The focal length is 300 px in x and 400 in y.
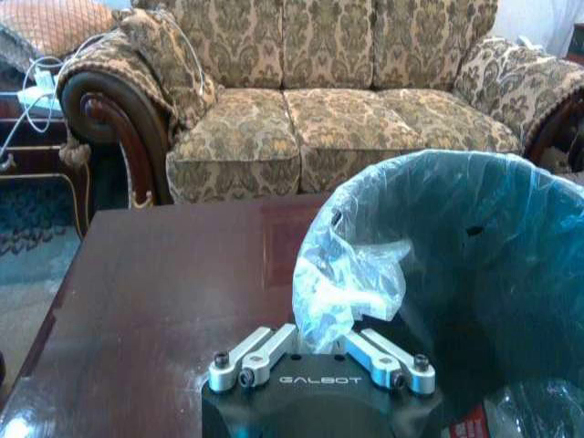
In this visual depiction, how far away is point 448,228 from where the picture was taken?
259mm

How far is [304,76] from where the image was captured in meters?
1.613

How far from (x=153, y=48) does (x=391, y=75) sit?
4.075 ft

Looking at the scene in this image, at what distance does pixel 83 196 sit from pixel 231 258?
3.174 feet

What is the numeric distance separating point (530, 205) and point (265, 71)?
4.905 feet

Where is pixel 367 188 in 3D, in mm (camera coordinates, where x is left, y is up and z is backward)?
(-53, 18, -223)

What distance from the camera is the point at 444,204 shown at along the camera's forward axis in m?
0.249

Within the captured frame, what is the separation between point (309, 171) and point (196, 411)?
0.890 m

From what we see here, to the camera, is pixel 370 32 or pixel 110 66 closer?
pixel 110 66

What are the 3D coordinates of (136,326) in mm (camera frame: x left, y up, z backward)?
(288, -142, -530)

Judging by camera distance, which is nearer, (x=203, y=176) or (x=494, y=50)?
(x=203, y=176)

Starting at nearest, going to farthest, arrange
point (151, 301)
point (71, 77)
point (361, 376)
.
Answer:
1. point (361, 376)
2. point (151, 301)
3. point (71, 77)

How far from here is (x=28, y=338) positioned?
3.541ft

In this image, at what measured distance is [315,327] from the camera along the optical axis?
167mm

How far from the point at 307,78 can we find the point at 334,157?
0.573 metres

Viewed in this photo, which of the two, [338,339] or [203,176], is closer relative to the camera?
[338,339]

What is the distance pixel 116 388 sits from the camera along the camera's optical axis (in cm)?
45.1

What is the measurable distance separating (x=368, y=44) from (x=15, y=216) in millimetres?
1851

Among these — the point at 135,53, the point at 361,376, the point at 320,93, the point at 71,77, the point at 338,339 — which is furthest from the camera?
the point at 320,93

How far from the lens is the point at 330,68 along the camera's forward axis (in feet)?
5.356

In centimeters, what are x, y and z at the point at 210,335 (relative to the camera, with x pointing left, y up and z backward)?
(15.2, -15.2, -52.4)

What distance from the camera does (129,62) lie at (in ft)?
3.518

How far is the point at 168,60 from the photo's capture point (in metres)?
1.159
